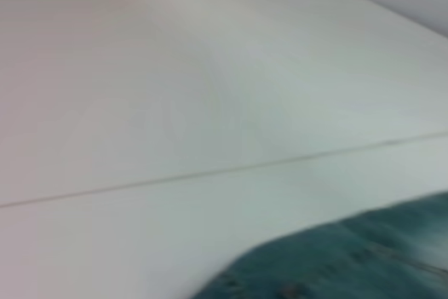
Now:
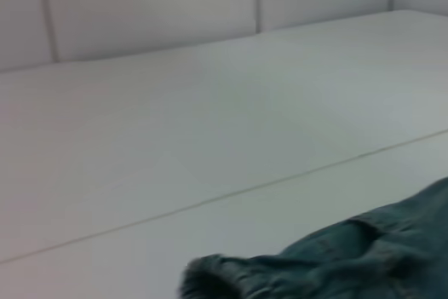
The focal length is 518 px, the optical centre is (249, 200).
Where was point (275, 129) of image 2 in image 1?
[212, 109]
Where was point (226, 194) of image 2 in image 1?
[157, 174]
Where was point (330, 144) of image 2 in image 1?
[262, 135]
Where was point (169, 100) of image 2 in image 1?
[107, 52]
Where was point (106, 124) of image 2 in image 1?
[37, 69]
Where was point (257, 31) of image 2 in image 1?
out of view
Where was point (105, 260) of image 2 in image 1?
[28, 230]
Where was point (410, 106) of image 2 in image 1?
[339, 107]
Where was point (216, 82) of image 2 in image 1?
[158, 39]
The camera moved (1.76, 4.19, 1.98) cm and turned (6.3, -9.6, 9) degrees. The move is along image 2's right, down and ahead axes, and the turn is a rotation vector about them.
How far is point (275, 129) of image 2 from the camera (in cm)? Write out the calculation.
Same point in image 1: (212, 109)
Lens distortion: small
Corrected for the turn = (212, 109) rotated by (-6.3, 9.6, -9) degrees = (289, 167)
Parallax in y = 167 - 129 = 38 px
Pixels from centre = 167 - 200 = -33 px
Depth = (focal length * move down - pixels from centre * move ahead) / parallax = (518 * 4.19 - (-33) * 1.98) / 38 = (2170.42 - (-65.34)) / 38 = 2235.76 / 38 = 58.8 cm
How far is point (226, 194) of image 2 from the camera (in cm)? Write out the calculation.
Same point in image 1: (157, 174)
Lens distortion: small
Corrected for the turn = (157, 174) rotated by (-6.3, 9.6, -9) degrees = (246, 239)
Parallax in y = 239 - 194 = 45 px
Pixels from centre = 239 - 200 = 39 px
Depth = (focal length * move down - pixels from centre * move ahead) / parallax = (518 * 4.19 - 39 * 1.98) / 45 = (2170.42 - 77.22) / 45 = 2093.2 / 45 = 46.5 cm
